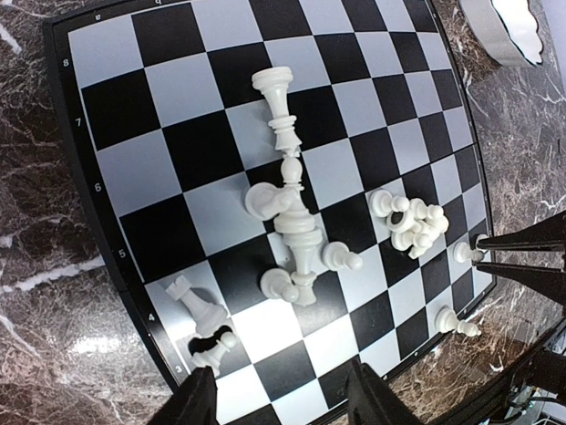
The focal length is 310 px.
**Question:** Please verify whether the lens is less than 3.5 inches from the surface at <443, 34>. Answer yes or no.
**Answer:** No.

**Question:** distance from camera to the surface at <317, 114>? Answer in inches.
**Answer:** I'd estimate 6.4 inches.

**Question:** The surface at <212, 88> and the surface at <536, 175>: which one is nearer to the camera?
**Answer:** the surface at <212, 88>

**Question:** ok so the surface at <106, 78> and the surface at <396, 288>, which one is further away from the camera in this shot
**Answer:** Probably the surface at <396, 288>.

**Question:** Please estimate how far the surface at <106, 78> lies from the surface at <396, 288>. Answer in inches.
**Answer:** I get 8.0 inches.

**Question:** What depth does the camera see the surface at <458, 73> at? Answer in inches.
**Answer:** The depth is 8.4 inches.

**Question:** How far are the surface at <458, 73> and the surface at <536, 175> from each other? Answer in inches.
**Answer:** Roughly 8.7 inches.

